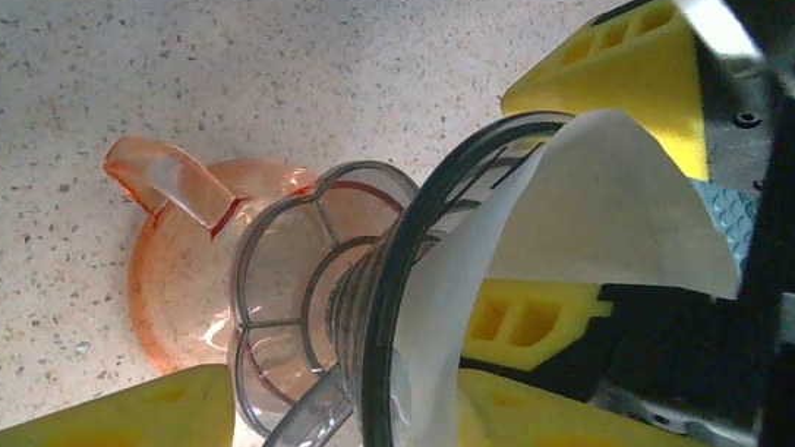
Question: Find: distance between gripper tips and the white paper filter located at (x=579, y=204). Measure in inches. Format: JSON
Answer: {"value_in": 3.1}

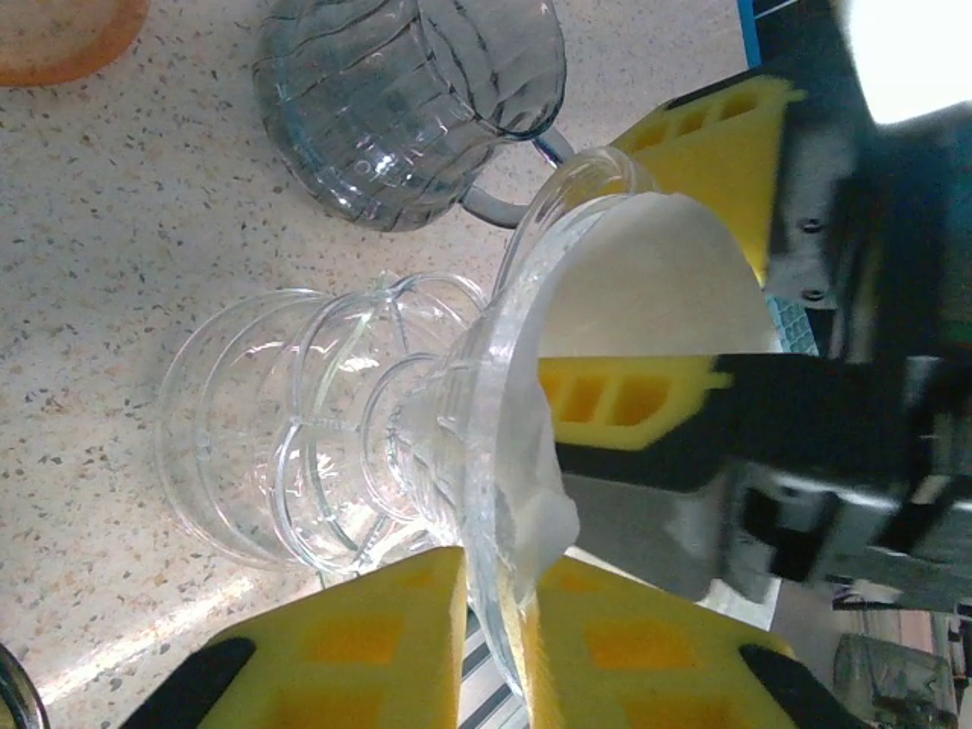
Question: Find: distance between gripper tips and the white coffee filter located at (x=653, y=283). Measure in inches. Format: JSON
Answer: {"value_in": 3.0}

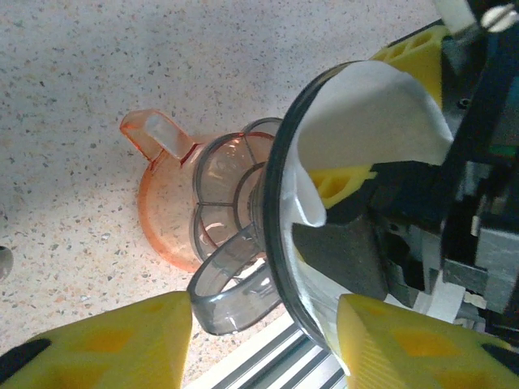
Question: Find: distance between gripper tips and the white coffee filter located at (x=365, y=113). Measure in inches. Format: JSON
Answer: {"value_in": 3.1}

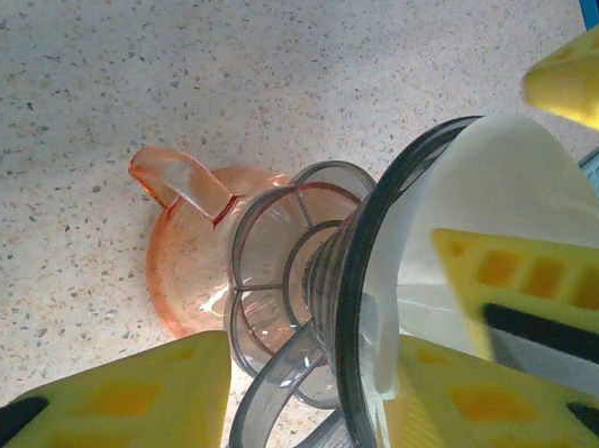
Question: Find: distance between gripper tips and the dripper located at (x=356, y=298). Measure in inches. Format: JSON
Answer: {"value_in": 0.7}

